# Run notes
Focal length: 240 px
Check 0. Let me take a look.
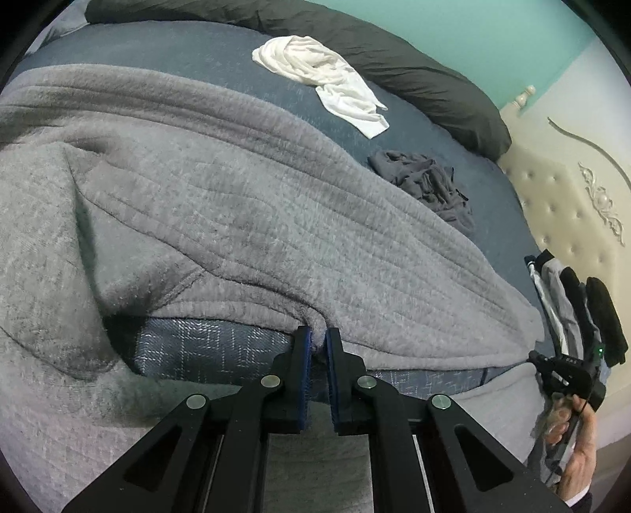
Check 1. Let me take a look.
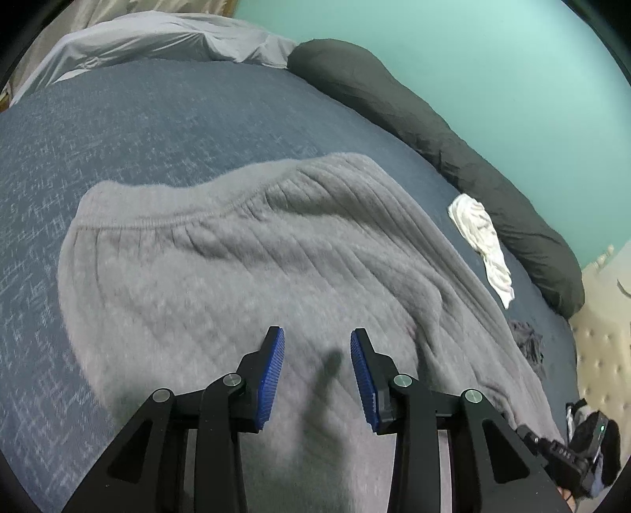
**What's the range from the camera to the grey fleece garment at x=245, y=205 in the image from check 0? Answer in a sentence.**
It's about 132 mm away.

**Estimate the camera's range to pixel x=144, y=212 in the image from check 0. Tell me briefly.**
Close to 101 mm.

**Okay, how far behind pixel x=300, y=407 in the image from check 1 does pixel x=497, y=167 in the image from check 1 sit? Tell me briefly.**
693 mm, approximately.

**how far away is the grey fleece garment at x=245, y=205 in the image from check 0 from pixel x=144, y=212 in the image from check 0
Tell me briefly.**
58 mm or so.

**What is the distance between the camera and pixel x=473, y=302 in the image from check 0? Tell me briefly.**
About 234 mm from the camera.

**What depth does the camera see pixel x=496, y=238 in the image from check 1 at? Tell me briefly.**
Around 677 mm.

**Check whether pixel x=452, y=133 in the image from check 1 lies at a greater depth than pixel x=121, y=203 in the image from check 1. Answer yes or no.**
Yes.

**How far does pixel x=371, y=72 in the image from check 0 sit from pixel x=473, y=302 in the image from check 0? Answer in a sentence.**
It's about 730 mm.

